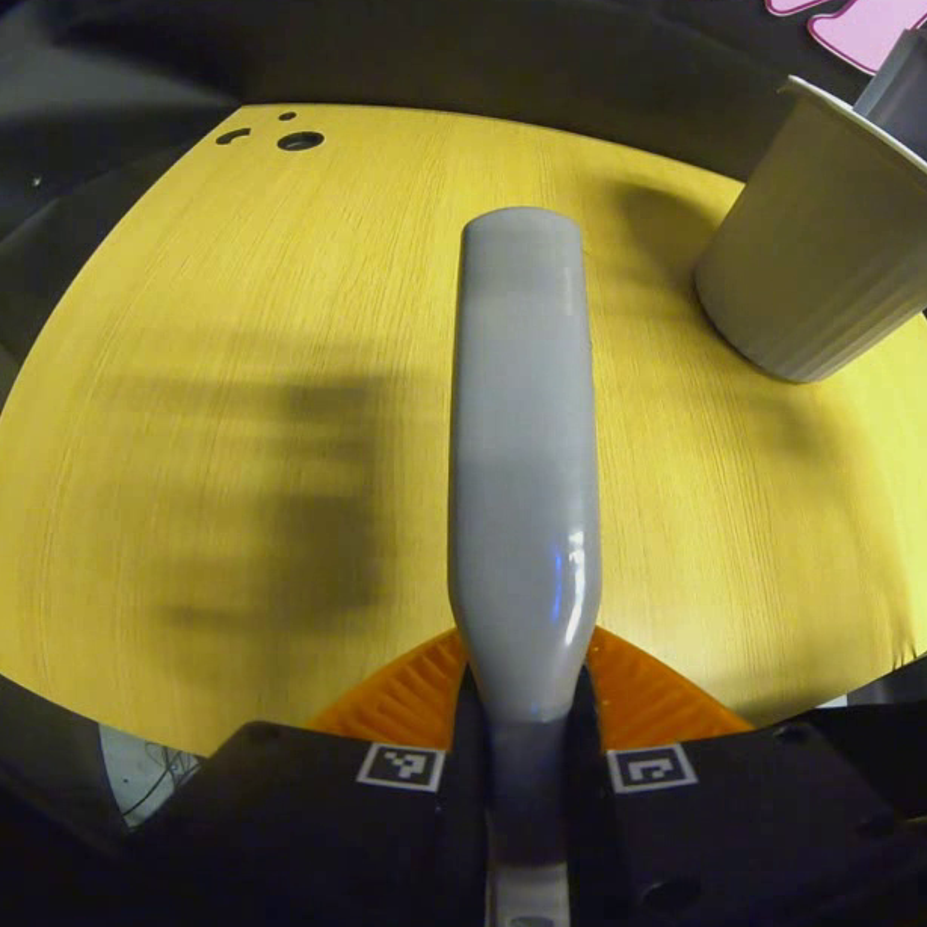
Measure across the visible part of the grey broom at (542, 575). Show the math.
True span ≈ 3.3 cm
Opposite edges: (450, 575), (600, 575)
Span in pixels = 600 - 450 = 150 px
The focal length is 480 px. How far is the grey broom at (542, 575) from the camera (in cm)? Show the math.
Depth = focal length · true span / span in pixels = 480 · 3.3 / 150 = 10.6 cm
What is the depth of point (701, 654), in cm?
24.6
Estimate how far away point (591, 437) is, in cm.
11.3
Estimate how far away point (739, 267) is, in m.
0.35
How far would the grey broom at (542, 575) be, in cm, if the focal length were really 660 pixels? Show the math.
Depth = focal length · true span / span in pixels = 660 · 3.3 / 150 = 14.5 cm
